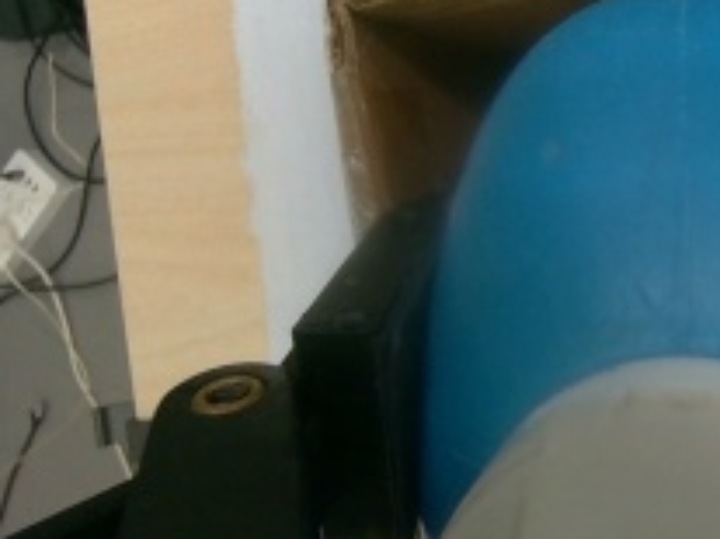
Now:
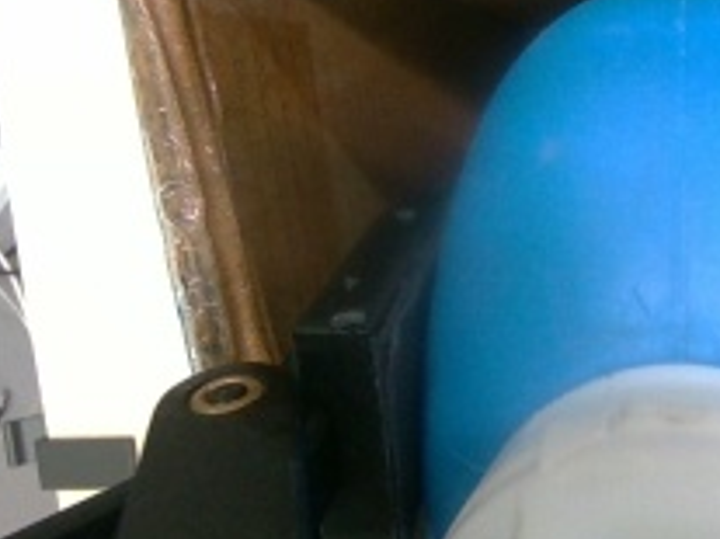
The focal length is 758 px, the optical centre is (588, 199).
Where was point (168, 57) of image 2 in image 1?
[360, 118]
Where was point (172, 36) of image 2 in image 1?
[362, 106]
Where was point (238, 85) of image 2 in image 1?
[389, 134]
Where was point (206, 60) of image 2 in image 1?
[376, 120]
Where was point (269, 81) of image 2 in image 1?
[403, 131]
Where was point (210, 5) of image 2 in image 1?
[377, 86]
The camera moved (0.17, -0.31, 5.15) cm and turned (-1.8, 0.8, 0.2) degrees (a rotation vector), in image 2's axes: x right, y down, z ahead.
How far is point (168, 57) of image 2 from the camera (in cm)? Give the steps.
Match in image 1: (360, 118)
Lens distortion: small
Without the rotation = (360, 118) rotated by (1.8, -0.8, -0.2) degrees = (347, 94)
Shift in x = 347 - 168 = 179 px
Pixels from centre = 347 - 588 = -241 px
Depth = (focal length * move right - pixels from centre * move ahead) / shift = (758 * 0.17 - (-241) * 5.15) / 179 = (128.86 - (-1241.15)) / 179 = 1370.01 / 179 = 7.7 cm
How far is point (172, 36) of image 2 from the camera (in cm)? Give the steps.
Match in image 1: (362, 106)
Lens distortion: small
Without the rotation = (362, 106) rotated by (1.8, -0.8, -0.2) degrees = (349, 82)
Shift in x = 349 - 172 = 177 px
Pixels from centre = 349 - 588 = -239 px
Depth = (focal length * move right - pixels from centre * move ahead) / shift = (758 * 0.17 - (-239) * 5.15) / 177 = (128.86 - (-1230.85)) / 177 = 1359.71 / 177 = 7.7 cm
